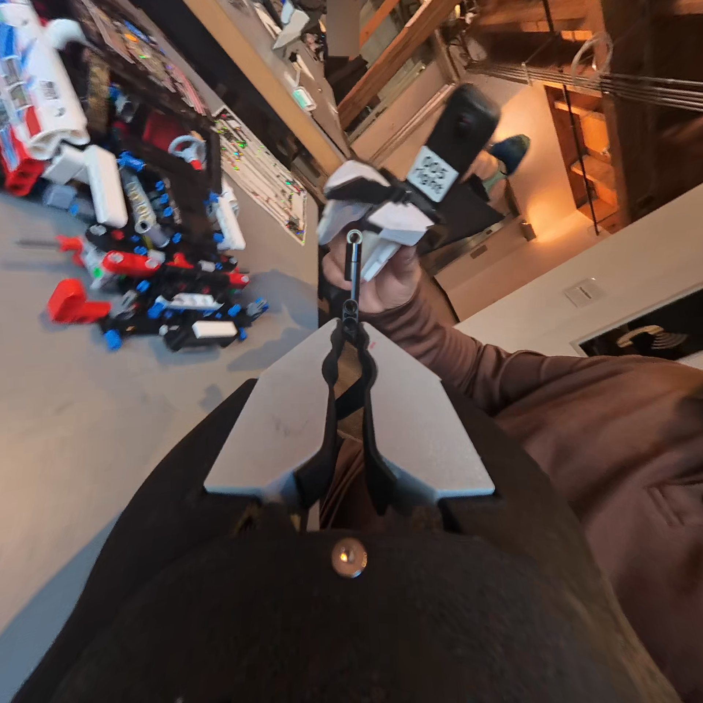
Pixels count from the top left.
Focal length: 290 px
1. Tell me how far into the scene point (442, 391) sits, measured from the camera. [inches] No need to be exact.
The depth is 4 inches.
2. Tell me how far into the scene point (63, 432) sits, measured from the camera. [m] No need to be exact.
It's roughly 0.12 metres from the lens.
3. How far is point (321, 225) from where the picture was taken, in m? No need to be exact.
Depth: 0.21 metres.
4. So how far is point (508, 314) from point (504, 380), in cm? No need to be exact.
Close to 278 centimetres.
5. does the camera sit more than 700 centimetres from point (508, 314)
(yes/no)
no
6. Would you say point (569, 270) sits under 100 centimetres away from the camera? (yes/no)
no
